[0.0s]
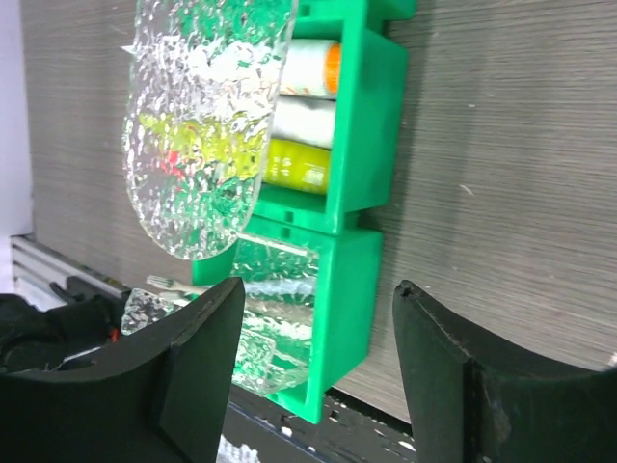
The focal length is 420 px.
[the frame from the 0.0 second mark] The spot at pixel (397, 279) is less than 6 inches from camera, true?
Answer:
No.
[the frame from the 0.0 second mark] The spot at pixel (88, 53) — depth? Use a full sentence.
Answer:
Along the camera's viewing axis, the spot at pixel (88, 53) is 20 inches out.
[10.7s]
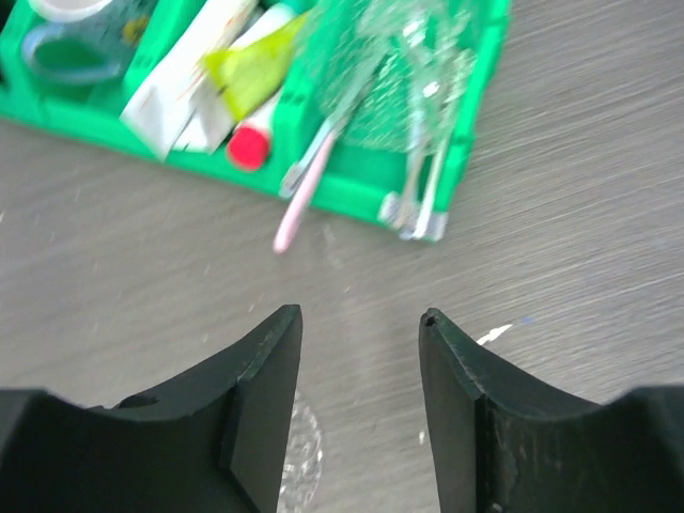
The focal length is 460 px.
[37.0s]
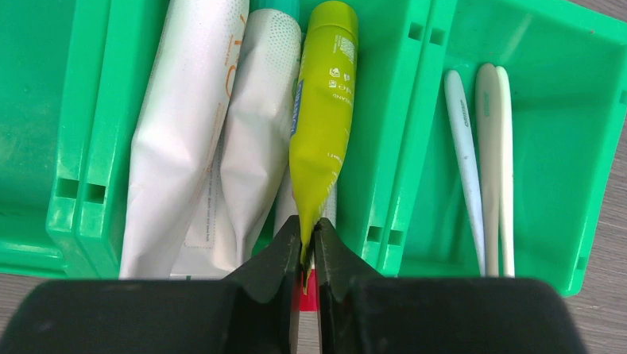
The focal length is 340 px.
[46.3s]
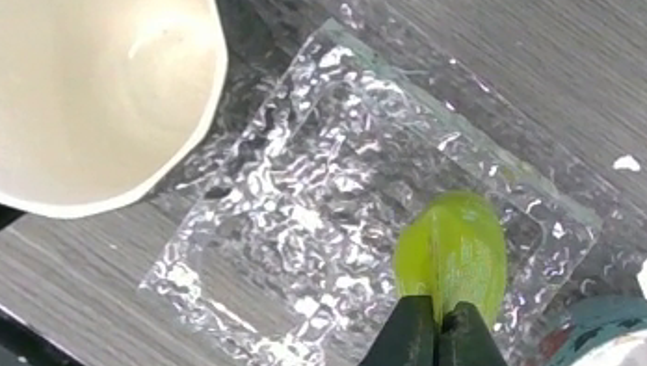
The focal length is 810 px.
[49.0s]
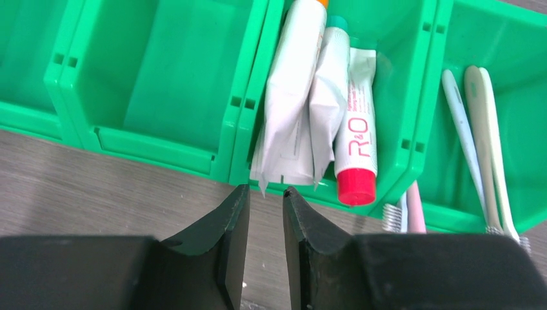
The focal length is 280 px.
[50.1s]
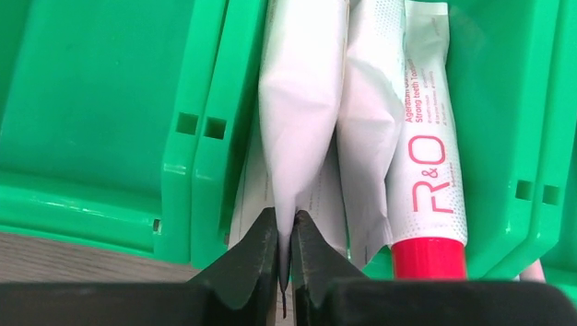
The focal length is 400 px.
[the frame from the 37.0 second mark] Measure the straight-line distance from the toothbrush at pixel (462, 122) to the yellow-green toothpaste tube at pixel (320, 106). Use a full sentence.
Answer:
The real-world distance between the toothbrush at pixel (462, 122) and the yellow-green toothpaste tube at pixel (320, 106) is approximately 4 inches.
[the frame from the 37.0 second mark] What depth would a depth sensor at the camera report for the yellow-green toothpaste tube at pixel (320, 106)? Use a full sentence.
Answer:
The depth of the yellow-green toothpaste tube at pixel (320, 106) is 6 inches.
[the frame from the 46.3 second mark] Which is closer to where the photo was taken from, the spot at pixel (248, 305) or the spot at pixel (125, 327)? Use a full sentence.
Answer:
In the depth comparison of the spot at pixel (248, 305) and the spot at pixel (125, 327), the closer one is the spot at pixel (248, 305).
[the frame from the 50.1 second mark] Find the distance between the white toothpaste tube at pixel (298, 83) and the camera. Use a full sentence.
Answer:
Measured from the camera, the white toothpaste tube at pixel (298, 83) is 5 inches away.
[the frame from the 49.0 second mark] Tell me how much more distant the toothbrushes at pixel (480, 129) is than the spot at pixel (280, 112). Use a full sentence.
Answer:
The difference in camera distance, the toothbrushes at pixel (480, 129) minus the spot at pixel (280, 112), is 2 inches.
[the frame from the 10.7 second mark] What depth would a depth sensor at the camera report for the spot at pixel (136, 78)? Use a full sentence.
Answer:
The distance between the lens and the spot at pixel (136, 78) is 13 inches.
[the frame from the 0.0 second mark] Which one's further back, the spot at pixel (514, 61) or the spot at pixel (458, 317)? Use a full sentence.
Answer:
Given the spot at pixel (514, 61) and the spot at pixel (458, 317), the farther one from the lens is the spot at pixel (514, 61).
